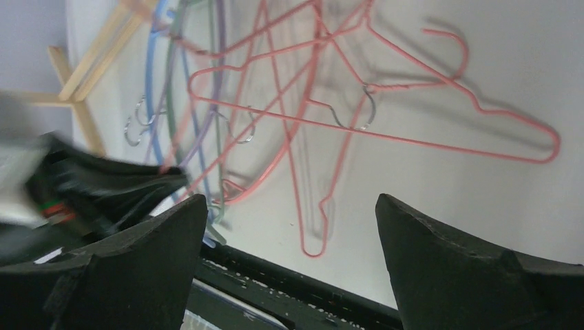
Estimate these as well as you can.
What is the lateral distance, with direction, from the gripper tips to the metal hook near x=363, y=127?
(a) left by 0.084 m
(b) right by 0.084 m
(b)
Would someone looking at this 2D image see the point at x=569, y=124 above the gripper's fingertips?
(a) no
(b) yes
(b)
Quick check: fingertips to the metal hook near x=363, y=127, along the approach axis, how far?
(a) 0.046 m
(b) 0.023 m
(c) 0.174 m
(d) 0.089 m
(c)
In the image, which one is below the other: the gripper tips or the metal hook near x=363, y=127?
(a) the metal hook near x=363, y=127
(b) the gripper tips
(b)
